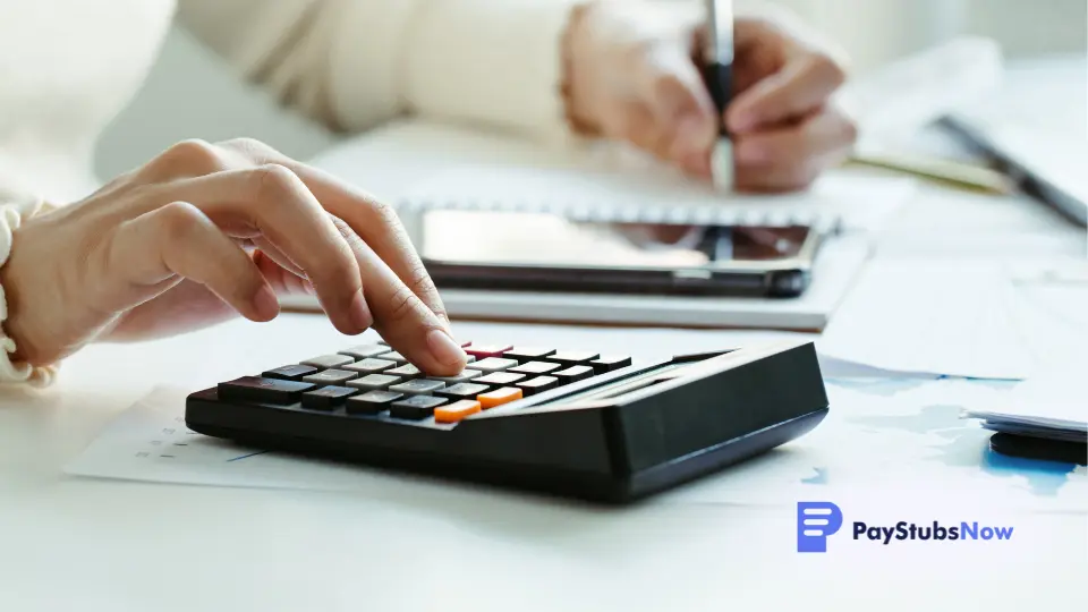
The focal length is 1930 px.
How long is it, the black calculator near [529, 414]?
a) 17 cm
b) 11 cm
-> a) 17 cm
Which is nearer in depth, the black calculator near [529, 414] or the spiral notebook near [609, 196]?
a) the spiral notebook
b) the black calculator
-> b) the black calculator
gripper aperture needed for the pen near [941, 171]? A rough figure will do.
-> 1 cm
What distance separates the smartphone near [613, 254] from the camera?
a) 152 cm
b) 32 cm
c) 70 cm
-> c) 70 cm
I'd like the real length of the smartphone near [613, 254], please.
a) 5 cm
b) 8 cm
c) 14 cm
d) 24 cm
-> c) 14 cm
